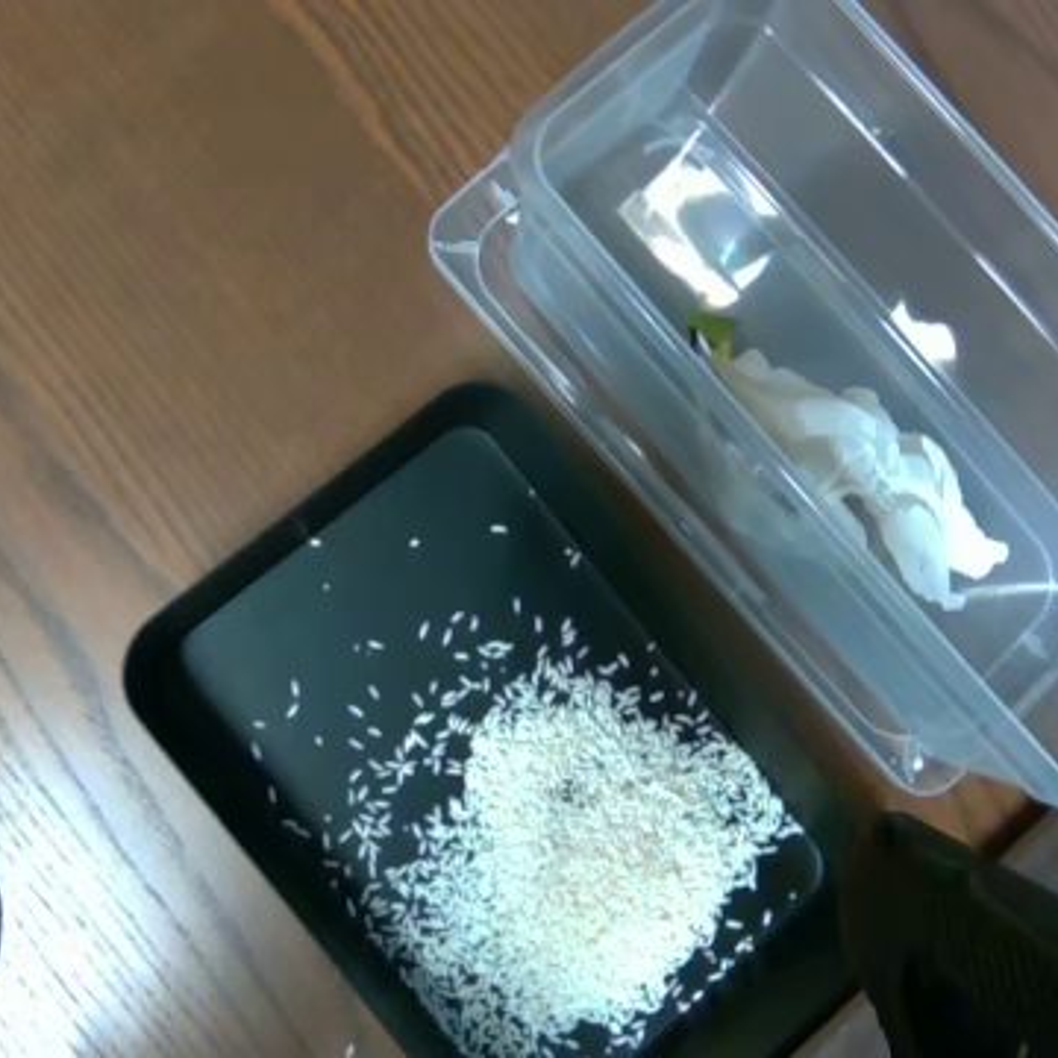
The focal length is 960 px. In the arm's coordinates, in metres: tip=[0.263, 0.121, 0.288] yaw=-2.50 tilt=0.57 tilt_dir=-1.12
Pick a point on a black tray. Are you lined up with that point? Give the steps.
Black tray: pixel (459, 524)
Spot straight below the gripper: (320, 690)
Offset right in the picture ≈ 0.056 m
Offset up in the picture ≈ 0.069 m
Picture right, in the arm's axes = (cos(yaw), sin(yaw)) = (cos(-2.50), sin(-2.50)) = (-0.801, -0.598)
Picture up, in the arm's axes = (-sin(yaw), cos(yaw)) = (0.598, -0.801)
Move = offset right × picture right + offset up × picture up = 0.056 × (-0.801, -0.598) + 0.069 × (0.598, -0.801) = (-0.004, -0.089) m
Target = tip + move = (0.263, 0.121) + (-0.004, -0.089) = (0.259, 0.032) m
Length of the move = √((-0.004)² + (-0.089)²) = 0.089 m
Lined up (within 0.02 m)? 0.089 ≥ 0.02, so no
